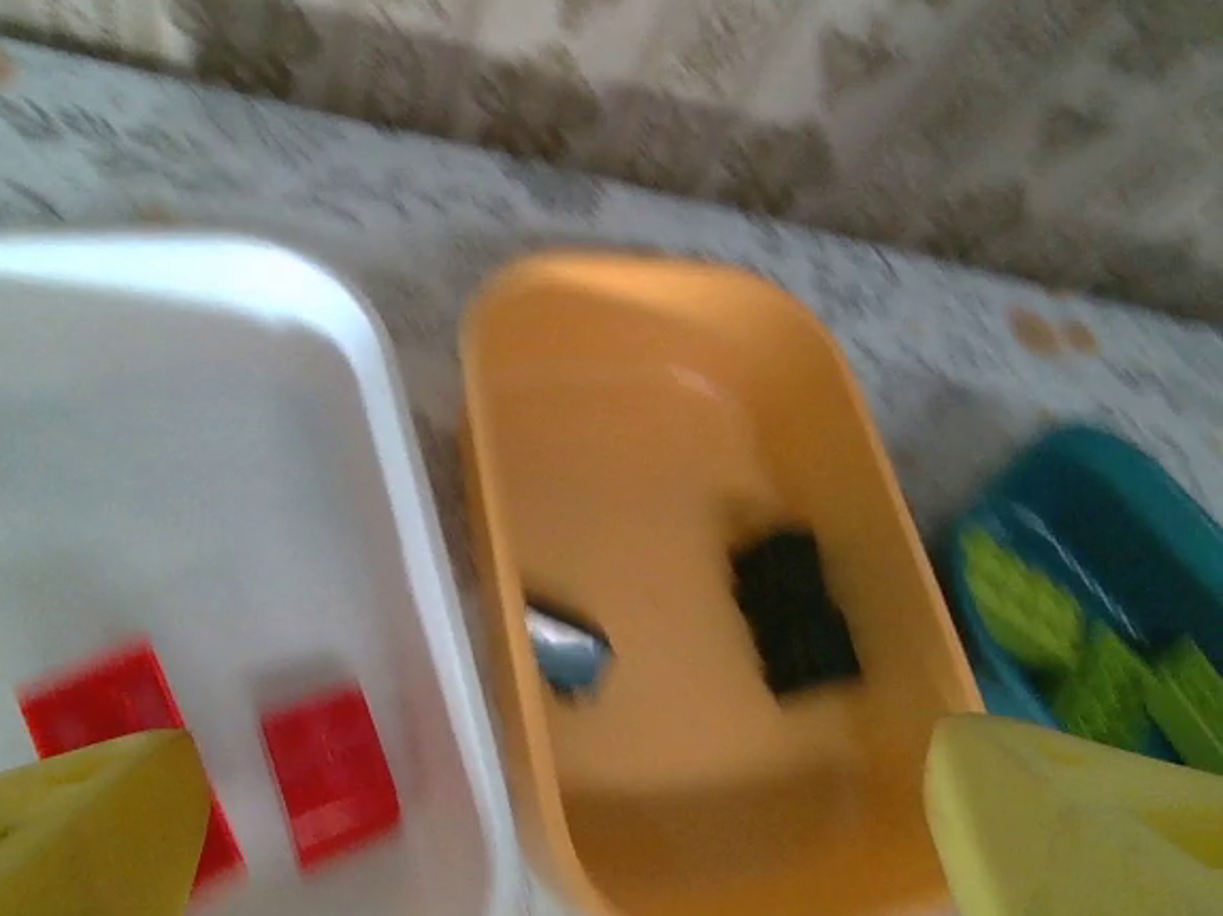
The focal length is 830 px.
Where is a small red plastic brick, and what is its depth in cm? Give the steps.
Location: (324, 753)
Opposite edges: (310, 697), (353, 849)
Span in the image = √((353 − 310)² + (849 − 697)²) = 158 px
Real span ≈ 4.7 cm
Distance from the camera = focal length × real span / span in the image = 830 × 4.7 / 158 = 24.7 cm
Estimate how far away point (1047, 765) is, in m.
0.076
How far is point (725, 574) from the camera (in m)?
0.348
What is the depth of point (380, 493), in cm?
28.2
